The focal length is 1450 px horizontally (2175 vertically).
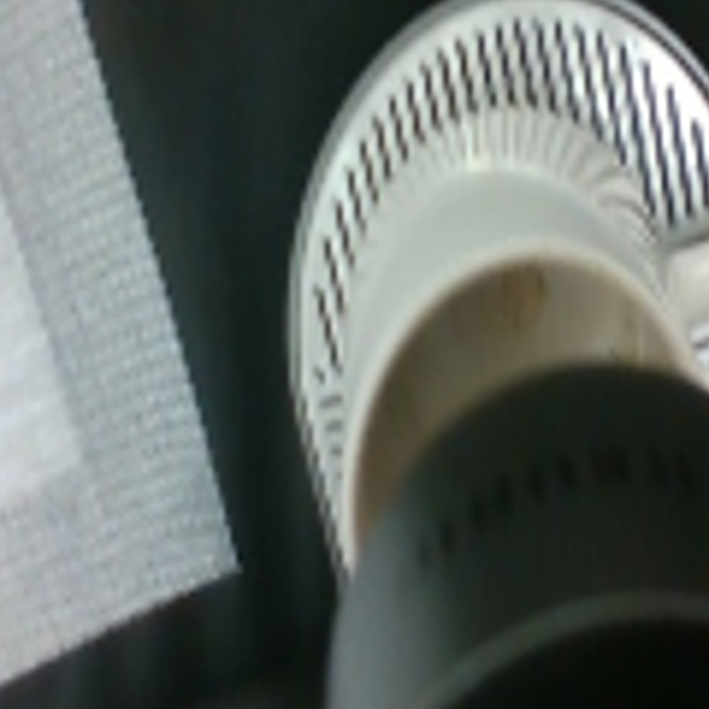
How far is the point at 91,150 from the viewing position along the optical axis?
18.34 inches

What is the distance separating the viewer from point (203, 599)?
1.632 ft

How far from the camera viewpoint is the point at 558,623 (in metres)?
0.206

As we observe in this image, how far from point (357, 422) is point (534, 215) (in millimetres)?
58

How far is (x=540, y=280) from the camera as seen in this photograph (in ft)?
1.408

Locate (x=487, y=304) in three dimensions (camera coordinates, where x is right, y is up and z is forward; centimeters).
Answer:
(4.0, 1.0, 43.4)

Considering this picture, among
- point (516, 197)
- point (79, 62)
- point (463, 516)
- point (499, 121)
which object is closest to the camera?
point (463, 516)

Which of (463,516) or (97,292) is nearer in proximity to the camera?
(463,516)

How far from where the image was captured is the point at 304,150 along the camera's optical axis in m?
0.461

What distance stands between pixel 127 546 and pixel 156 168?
0.295 ft

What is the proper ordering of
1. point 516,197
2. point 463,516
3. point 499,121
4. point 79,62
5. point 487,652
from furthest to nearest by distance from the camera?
1. point 79,62
2. point 499,121
3. point 516,197
4. point 463,516
5. point 487,652

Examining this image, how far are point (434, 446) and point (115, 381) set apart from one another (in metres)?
0.242

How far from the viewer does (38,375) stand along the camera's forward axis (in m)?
0.485

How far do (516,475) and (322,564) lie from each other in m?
0.258

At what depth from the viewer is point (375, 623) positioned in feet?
0.777

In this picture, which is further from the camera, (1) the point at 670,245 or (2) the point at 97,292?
(2) the point at 97,292

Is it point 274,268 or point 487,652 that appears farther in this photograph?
point 274,268

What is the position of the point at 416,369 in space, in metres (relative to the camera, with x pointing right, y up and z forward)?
(0.018, -0.003, 0.413)

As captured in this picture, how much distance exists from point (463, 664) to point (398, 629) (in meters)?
0.021

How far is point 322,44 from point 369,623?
233 millimetres

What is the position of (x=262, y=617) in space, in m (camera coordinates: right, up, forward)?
(-0.031, -0.059, 0.496)

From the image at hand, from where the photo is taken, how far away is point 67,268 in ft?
1.561

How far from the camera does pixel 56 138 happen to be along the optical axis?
0.466 m
